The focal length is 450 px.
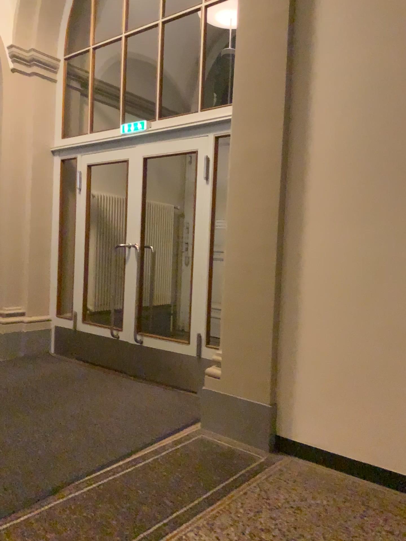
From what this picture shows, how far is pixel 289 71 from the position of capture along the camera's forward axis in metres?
2.75

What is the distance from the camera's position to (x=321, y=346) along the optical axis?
8.69 feet

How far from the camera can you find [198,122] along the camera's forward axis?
3803 mm

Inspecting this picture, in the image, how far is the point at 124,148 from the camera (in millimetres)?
4312

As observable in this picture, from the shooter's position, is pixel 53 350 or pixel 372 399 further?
pixel 53 350

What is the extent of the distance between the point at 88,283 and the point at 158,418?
6.78 feet

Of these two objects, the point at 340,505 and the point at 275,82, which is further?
the point at 275,82

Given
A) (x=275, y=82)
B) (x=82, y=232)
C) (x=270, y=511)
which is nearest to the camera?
(x=270, y=511)

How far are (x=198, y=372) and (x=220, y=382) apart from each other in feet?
2.78

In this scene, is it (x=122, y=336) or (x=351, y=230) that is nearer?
(x=351, y=230)

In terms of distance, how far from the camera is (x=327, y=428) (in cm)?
262

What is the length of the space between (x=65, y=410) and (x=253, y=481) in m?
1.53

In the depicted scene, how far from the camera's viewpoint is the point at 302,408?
272 centimetres

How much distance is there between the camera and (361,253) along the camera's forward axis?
8.22 feet

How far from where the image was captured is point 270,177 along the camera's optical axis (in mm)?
2758

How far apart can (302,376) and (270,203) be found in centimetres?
107

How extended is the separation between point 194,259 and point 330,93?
175 cm

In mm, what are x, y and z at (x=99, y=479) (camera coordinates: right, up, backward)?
(-535, -1120, -2336)

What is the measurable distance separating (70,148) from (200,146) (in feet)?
5.86

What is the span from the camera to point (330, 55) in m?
2.61

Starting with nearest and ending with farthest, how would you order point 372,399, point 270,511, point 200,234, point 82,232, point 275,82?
point 270,511
point 372,399
point 275,82
point 200,234
point 82,232

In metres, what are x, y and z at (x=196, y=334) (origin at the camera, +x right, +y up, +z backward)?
(-0.05, -0.60, -3.91)

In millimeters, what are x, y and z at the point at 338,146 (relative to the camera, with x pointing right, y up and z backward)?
(783, 683, -2582)
